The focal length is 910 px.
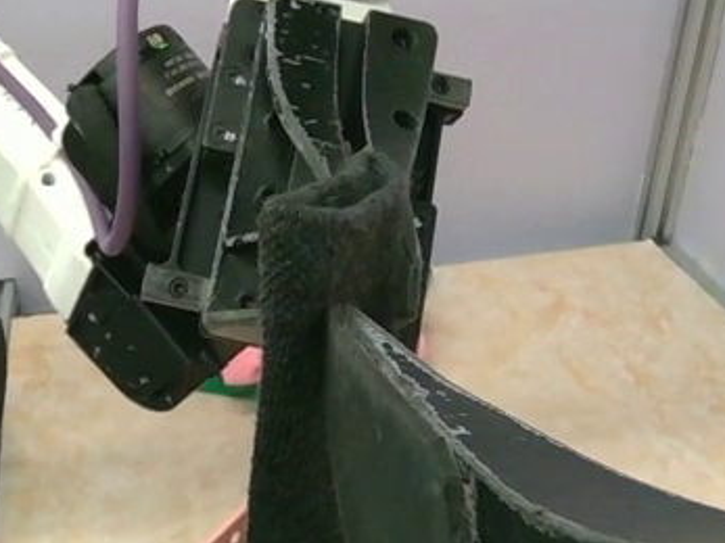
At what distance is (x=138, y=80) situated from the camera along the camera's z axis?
0.318 metres

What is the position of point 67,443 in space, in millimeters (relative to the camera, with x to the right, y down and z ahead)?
(-253, 149, 758)

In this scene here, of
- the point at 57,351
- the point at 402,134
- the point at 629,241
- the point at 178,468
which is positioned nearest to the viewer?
the point at 402,134

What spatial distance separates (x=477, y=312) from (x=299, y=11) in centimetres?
71.6

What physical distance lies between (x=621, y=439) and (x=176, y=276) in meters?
0.630

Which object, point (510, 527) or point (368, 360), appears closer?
point (510, 527)

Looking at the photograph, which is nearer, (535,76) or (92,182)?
(92,182)

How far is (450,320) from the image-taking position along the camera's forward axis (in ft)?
3.057

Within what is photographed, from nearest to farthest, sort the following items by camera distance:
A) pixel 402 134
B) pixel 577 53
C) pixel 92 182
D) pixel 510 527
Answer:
pixel 510 527 < pixel 402 134 < pixel 92 182 < pixel 577 53

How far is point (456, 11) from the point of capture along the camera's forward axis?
911 millimetres

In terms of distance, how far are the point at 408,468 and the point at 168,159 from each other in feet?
0.782

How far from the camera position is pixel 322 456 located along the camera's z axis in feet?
0.496

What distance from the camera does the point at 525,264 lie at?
3.362 ft

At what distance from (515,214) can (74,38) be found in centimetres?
53.3

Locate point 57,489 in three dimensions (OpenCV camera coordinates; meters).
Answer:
(-0.247, 0.178, 0.714)

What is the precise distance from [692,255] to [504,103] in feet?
0.892

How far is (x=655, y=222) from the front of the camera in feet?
3.619

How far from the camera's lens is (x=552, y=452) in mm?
96

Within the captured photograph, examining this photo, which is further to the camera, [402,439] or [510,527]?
[402,439]

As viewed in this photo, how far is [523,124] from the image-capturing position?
1.009 m

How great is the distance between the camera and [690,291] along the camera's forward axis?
996 mm

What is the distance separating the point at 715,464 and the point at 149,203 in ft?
1.994

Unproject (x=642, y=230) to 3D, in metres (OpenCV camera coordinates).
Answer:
(0.314, -0.050, 1.118)
